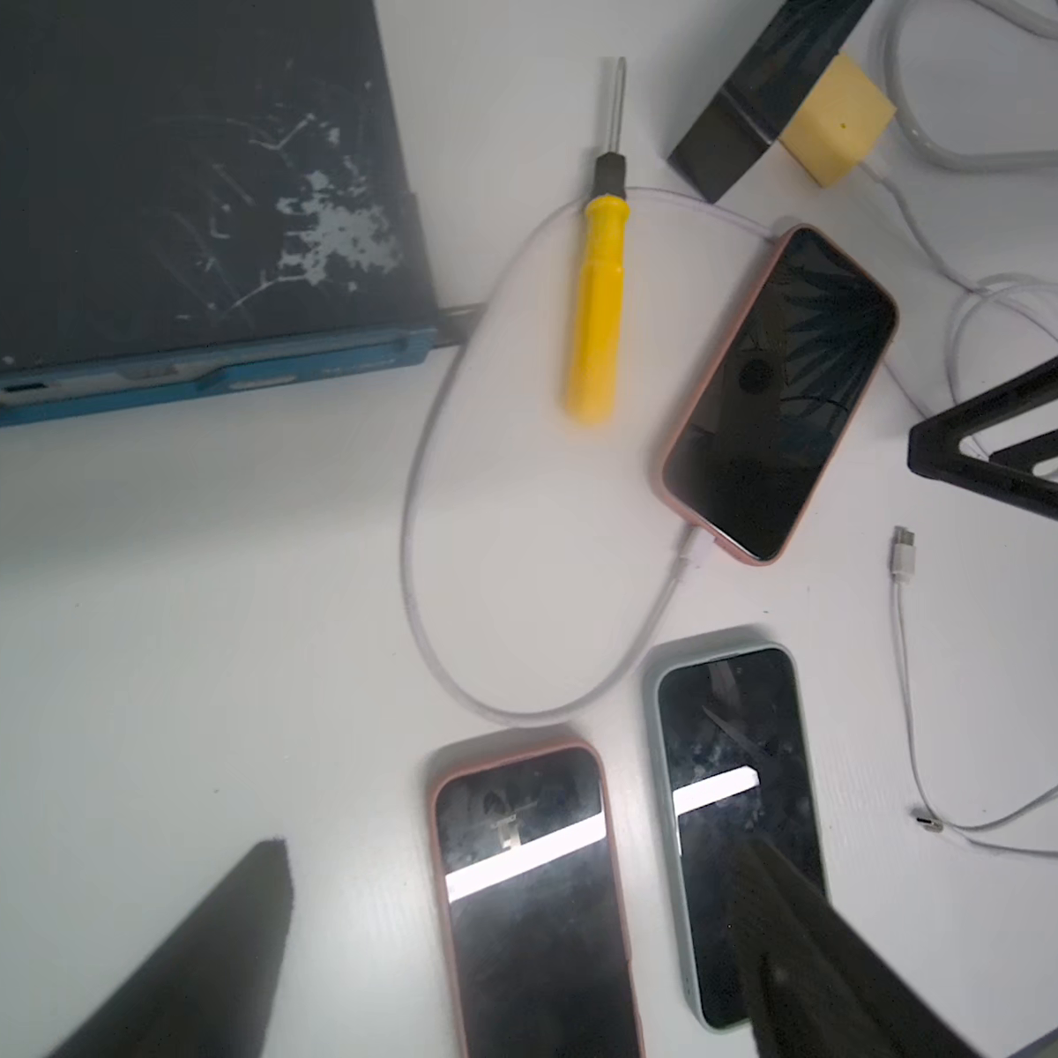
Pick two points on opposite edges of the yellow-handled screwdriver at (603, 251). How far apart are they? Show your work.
Physical size ~ 16.6 cm
Endpoints: (587, 424), (623, 58)
Size in pixels = sqrt((623 - 587)**2 + (424 - 58)**2) = 368 px
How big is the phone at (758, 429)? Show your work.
Physical size ~ 14.9 cm
Endpoints: (707, 528), (848, 257)
Size in pixels = sqrt((848 - 707)**2 + (528 - 257)**2) = 305 px
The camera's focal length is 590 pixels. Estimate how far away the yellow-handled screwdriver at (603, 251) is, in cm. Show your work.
Depth = focal length * physical size / size in pixels = 590 * 16.6 / 368 = 26.6 cm
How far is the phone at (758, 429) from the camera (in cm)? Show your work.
Depth = focal length * physical size / size in pixels = 590 * 14.9 / 305 = 28.8 cm
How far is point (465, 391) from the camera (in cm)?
25.4
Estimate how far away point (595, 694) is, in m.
0.259
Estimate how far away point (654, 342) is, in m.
0.278
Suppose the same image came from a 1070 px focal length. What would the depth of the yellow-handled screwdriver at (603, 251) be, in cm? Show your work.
Depth = focal length * physical size / size in pixels = 1070 * 16.6 / 368 = 48.3 cm
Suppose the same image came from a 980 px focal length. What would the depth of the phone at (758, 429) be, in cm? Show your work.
Depth = focal length * physical size / size in pixels = 980 * 14.9 / 305 = 47.9 cm
